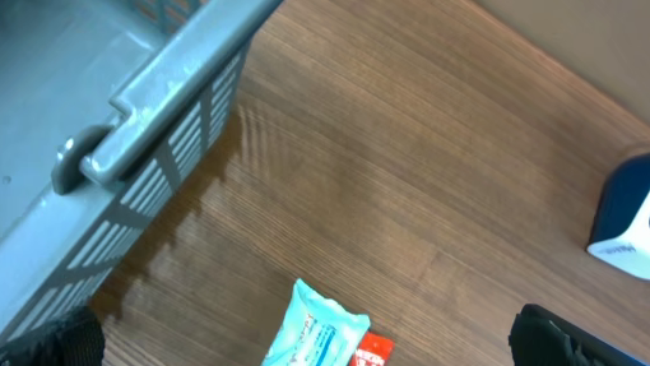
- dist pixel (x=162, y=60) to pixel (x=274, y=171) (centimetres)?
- 26.9cm
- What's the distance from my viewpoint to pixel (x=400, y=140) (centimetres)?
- 43.8cm
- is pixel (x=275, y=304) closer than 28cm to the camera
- no
